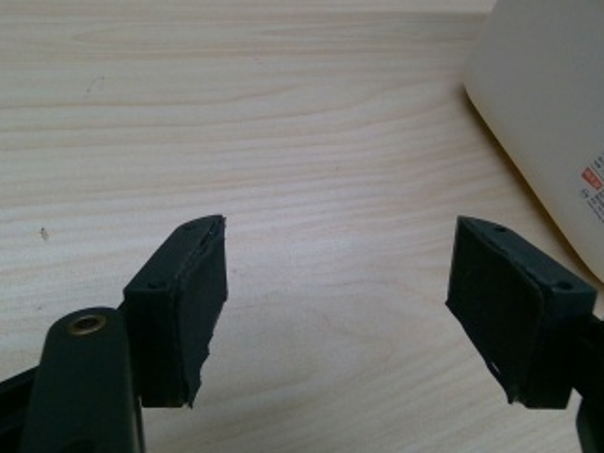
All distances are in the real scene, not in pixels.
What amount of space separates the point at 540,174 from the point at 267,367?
0.151m

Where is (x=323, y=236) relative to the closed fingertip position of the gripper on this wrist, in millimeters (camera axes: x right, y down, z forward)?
(-2, -3, 58)

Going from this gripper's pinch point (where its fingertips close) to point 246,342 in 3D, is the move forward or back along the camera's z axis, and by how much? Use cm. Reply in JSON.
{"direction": "forward", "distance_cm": 2.8}

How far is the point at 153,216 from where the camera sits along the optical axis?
0.531 ft

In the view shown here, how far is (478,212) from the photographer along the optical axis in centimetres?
19.5

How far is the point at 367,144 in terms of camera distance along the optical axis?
0.205m

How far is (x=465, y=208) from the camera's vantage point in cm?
19.4

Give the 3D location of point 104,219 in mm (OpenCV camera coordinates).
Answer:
(-76, -3, 157)

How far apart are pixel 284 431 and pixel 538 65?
0.183 metres

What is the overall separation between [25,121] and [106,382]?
0.165 meters

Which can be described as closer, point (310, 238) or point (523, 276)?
point (523, 276)

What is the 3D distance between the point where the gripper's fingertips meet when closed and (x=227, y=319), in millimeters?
55

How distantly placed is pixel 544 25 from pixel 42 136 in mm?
220

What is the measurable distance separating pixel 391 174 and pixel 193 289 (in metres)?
0.140

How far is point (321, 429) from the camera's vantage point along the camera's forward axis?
13.1cm

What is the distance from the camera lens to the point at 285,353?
142mm

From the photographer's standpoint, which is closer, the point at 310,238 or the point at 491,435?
the point at 491,435

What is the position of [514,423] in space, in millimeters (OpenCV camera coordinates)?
(75, 69, 142)

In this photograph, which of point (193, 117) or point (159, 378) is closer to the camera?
point (159, 378)

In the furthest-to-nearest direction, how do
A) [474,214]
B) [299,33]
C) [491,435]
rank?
[299,33] → [474,214] → [491,435]

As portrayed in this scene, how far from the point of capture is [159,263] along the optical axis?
3.06 inches

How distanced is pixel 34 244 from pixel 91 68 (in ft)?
0.324

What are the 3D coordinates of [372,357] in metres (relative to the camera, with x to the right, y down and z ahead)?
(0.025, 0.047, 0.146)

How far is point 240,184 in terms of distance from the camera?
0.583ft

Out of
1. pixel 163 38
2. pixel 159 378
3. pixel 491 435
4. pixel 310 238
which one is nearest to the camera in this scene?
pixel 159 378

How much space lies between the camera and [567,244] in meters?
0.193

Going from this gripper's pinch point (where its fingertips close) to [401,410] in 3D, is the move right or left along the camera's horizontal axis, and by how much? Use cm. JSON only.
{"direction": "right", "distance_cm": 2.3}
